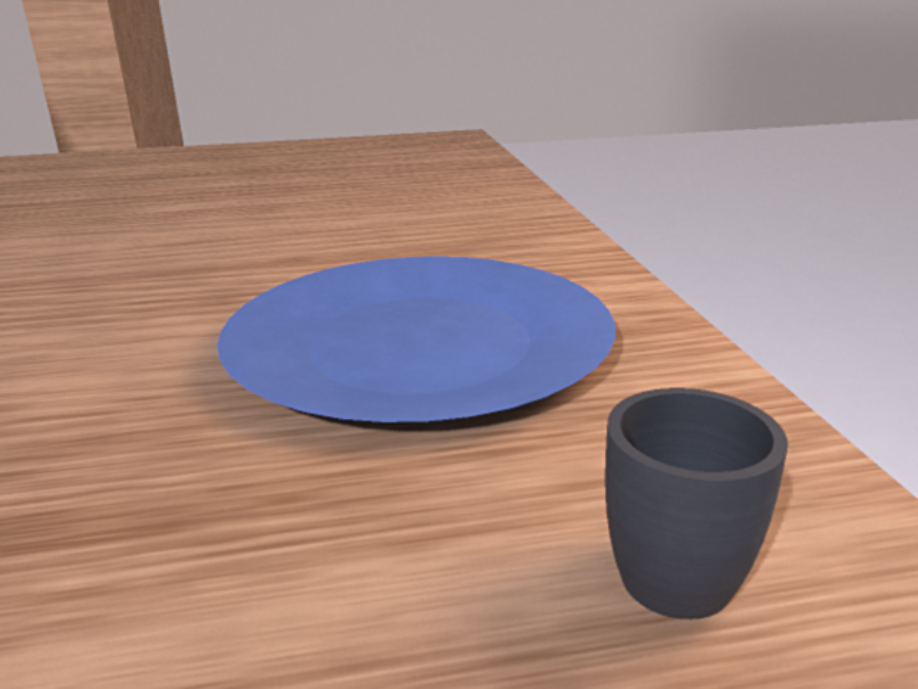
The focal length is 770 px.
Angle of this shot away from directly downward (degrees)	64
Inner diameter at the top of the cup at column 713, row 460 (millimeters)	51
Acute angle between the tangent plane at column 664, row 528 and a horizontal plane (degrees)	86
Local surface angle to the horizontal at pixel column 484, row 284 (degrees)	16
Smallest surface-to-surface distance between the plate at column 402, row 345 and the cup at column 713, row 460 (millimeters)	90
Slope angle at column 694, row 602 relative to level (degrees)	75
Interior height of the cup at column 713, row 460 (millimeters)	59
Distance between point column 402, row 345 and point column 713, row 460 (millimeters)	232
